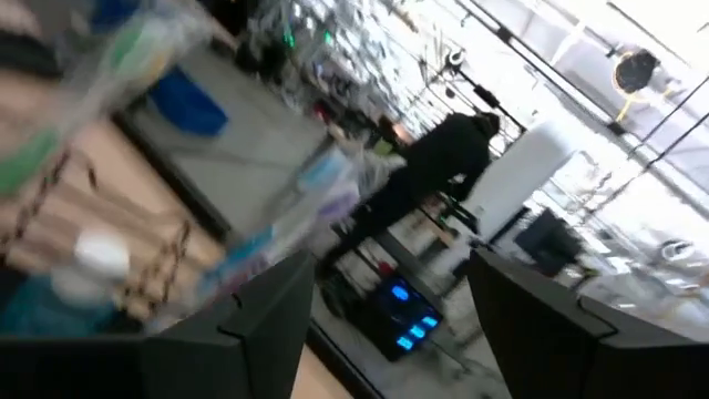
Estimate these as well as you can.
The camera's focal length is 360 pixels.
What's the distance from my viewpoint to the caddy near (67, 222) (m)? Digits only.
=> 0.29
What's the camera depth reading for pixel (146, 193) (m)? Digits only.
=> 0.39
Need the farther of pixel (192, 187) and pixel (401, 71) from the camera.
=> pixel (401, 71)
